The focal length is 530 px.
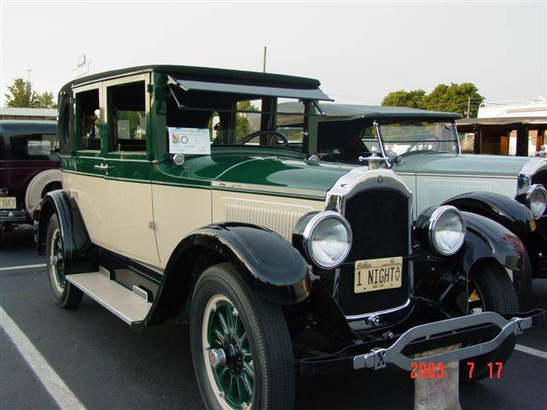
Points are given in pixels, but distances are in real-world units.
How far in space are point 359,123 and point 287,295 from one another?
14.0 ft

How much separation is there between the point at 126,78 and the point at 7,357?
2.20 meters

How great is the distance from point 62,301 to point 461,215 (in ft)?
12.0

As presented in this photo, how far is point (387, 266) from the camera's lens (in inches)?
115

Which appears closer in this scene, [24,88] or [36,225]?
[36,225]

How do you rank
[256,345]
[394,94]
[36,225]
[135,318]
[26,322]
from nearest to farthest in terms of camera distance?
[256,345] < [135,318] < [26,322] < [36,225] < [394,94]

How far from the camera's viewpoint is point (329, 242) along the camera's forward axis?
102 inches

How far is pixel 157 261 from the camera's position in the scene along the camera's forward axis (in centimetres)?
385

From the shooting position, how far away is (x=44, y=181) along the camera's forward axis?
7773 millimetres

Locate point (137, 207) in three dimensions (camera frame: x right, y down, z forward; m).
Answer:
(-1.02, 0.02, 3.95)

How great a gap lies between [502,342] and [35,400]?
2.66 m

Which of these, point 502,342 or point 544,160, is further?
point 544,160

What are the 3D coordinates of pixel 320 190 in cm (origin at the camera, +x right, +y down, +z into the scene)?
(25, -8, 282)

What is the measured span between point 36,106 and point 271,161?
3591 cm

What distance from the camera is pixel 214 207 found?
11.0 feet

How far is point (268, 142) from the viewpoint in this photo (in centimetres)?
410

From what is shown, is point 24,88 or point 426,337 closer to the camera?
point 426,337

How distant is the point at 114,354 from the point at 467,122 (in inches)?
309

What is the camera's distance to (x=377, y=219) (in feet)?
9.42

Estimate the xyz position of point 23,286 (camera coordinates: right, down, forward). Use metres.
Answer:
(-2.74, 0.90, 5.77)

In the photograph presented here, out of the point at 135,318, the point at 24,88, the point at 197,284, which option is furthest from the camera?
the point at 24,88

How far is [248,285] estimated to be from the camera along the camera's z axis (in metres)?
2.46

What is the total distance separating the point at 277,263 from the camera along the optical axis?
240 centimetres
